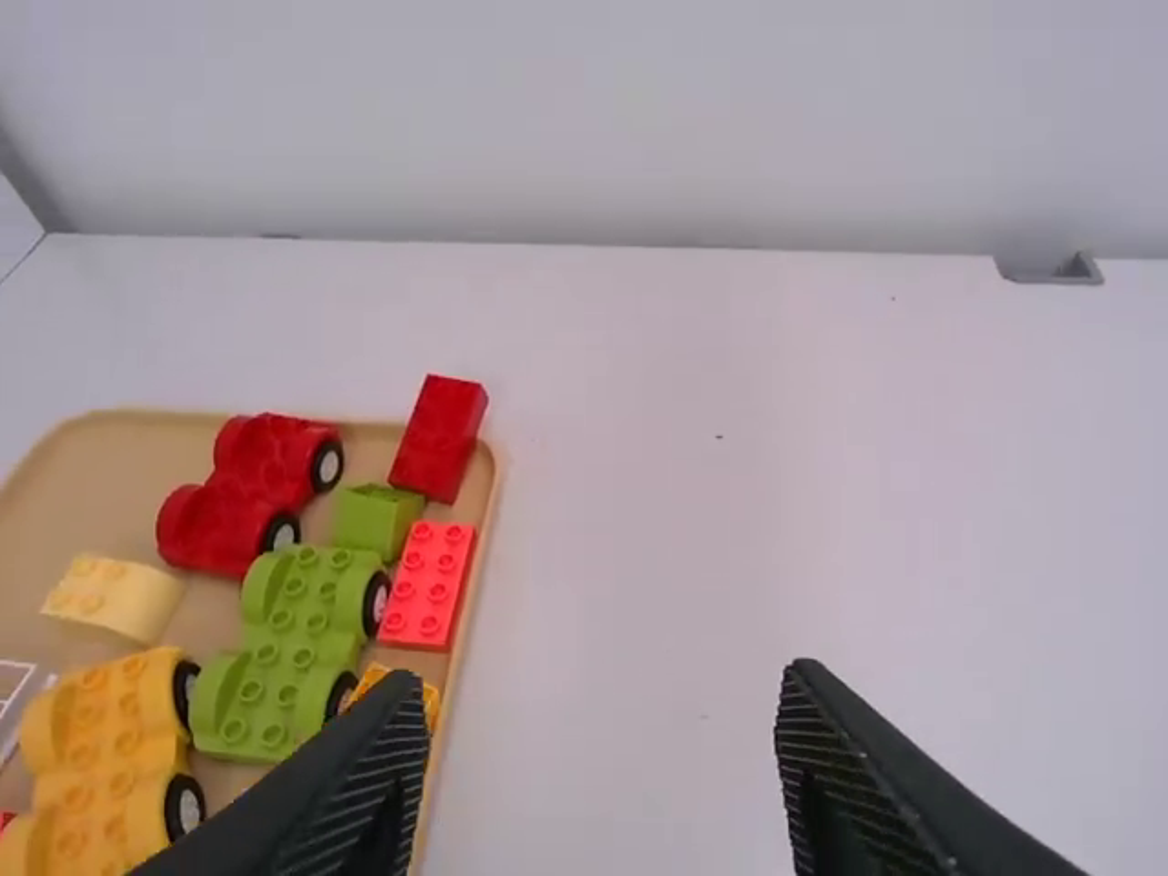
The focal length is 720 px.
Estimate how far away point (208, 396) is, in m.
0.43
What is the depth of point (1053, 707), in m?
0.29
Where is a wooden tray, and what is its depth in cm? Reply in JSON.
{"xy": [64, 495], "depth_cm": 38.3}
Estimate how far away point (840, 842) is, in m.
0.08
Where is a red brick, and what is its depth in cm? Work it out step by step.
Pixel: (440, 440)
Edges: (419, 492), (463, 380)
Apparent size = √((463 − 419)² + (492 − 380)²) = 120 px
True size ≈ 6.3 cm
Distance = focal length × true size ÷ apparent size = 720 × 6.3 ÷ 120 = 37.8 cm
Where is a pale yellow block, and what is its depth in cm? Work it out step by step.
Pixel: (115, 595)
Edges: (61, 579), (173, 614)
Apparent size = √((173 − 61)² + (614 − 579)²) = 117 px
True size ≈ 5.2 cm
Distance = focal length × true size ÷ apparent size = 720 × 5.2 ÷ 117 = 32.0 cm
